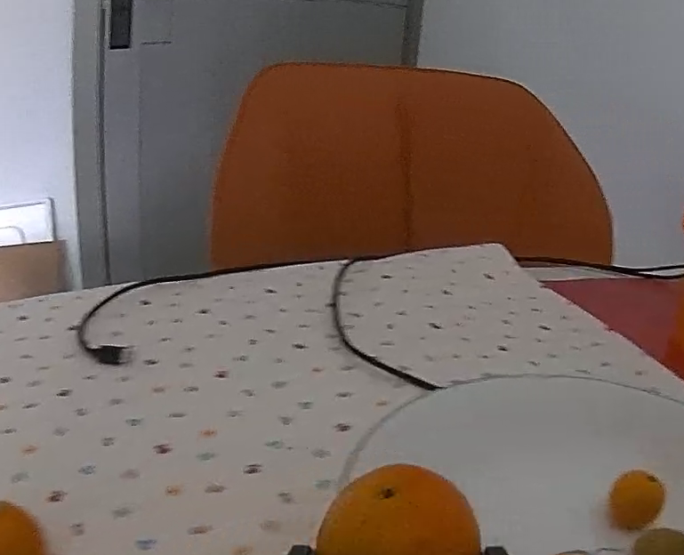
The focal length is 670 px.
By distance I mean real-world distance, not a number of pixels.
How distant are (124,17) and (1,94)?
1.118 ft

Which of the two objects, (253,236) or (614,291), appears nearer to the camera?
(614,291)

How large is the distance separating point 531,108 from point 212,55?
3.310 ft

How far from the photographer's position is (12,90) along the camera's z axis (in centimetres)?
141.6

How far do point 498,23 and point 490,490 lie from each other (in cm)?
135.4

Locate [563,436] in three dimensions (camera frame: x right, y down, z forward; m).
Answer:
(0.101, 0.071, 0.284)

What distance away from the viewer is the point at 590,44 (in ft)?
3.738

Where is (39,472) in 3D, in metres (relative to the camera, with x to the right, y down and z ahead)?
(-0.140, 0.082, 0.270)

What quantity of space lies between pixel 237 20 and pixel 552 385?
1.479 m

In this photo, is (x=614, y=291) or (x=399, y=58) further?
(x=399, y=58)

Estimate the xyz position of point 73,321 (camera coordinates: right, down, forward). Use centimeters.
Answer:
(-18.0, 2.4, 42.0)

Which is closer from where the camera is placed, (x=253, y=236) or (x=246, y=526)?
(x=246, y=526)

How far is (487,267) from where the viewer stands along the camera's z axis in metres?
0.541

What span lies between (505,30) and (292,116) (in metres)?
0.889

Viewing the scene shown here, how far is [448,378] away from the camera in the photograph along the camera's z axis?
0.368 m

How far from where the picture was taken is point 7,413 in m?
0.313

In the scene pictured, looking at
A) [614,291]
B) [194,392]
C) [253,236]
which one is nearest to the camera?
[194,392]

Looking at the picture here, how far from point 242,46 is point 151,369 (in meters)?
1.375

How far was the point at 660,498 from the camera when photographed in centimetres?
24.0

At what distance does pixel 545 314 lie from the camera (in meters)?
0.469

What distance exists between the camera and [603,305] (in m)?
0.512

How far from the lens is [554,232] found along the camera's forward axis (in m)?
0.753

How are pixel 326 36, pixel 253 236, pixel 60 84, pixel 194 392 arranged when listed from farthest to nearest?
pixel 326 36
pixel 60 84
pixel 253 236
pixel 194 392
